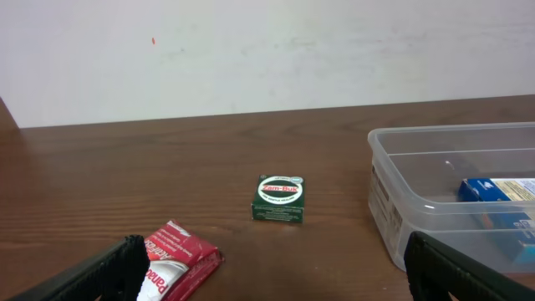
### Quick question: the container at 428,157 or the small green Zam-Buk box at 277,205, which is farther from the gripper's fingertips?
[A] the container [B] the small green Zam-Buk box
A

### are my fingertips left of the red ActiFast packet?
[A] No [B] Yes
A

